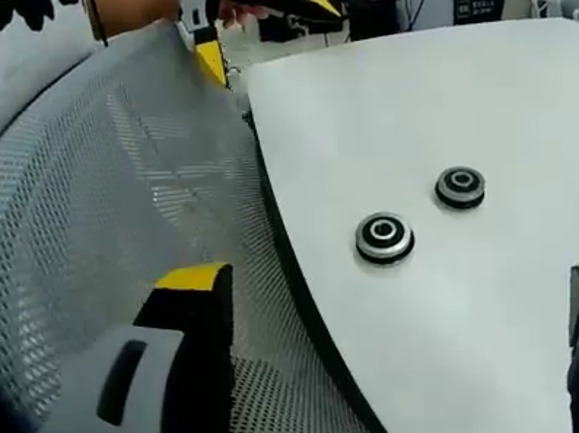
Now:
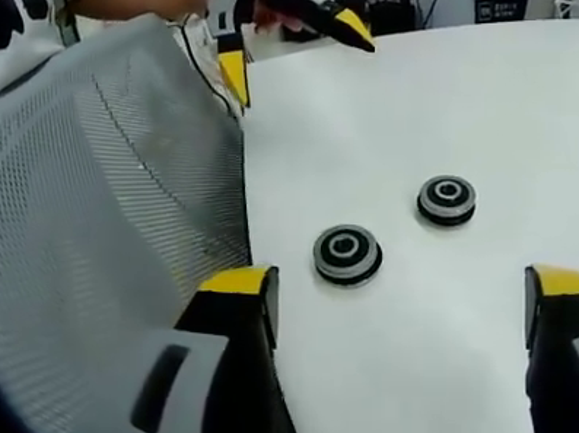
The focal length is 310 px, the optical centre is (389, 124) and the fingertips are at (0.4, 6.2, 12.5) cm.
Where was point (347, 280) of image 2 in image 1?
[385, 260]
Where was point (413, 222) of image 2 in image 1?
[432, 205]
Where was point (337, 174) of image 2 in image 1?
[359, 167]
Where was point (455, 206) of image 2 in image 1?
[468, 192]
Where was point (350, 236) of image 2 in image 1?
[388, 222]
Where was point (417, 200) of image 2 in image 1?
[436, 187]
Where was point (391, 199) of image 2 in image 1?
[411, 188]
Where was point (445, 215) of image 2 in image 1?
[460, 199]
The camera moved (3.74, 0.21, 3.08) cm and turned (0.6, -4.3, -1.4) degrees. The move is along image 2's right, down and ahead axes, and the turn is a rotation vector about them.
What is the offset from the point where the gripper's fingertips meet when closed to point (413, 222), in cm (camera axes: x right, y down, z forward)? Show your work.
Match in image 1: (432, 205)
Lens distortion: small
Without the rotation = (432, 205) rotated by (-0.6, 4.3, 1.4) degrees = (454, 211)
Parallax in x = 454 − 413 = 41 px
Pixels from centre = 454 − 389 = 65 px
Depth = (focal length × move right − pixels from centre × move ahead) ÷ parallax = (310 × 3.74 − 65 × 3.08) ÷ 41 = (1159.4 − 200.2) ÷ 41 = 959.2 ÷ 41 = 23.4 cm
Right of the camera ≈ 1.9 cm
Down from the camera ≈ 7.7 cm
Offset = (right, down, depth) − fingertips = (1.9, 7.7, 23.4) − (0.4, 6.2, 12.5) = (1.5, 1.5, 10.9) cm
If I closed now, would that point be between the fingertips? no
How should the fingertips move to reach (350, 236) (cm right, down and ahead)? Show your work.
Match in image 1: (388, 222)
Lens distortion: small
Without the rotation = (388, 222) rotated by (-0.6, 4.3, 1.4) degrees = (409, 226)
Parallax in x = 409 − 350 = 59 px
Pixels from centre = 409 − 389 = 20 px
Depth = (focal length × move right − pixels from centre × move ahead) ÷ parallax = (310 × 3.74 − 20 × 3.08) ÷ 59 = (1159.4 − 61.6) ÷ 59 = 1097.8 ÷ 59 = 18.6 cm
Right of the camera ≈ -2.5 cm
Down from the camera ≈ 7.1 cm
Offset = (right, down, depth) − fingertips = (-2.5, 7.1, 18.6) − (0.4, 6.2, 12.5) = (-2.9, 0.9, 6.1) cm
If I closed now, would that point be between the fingertips? no
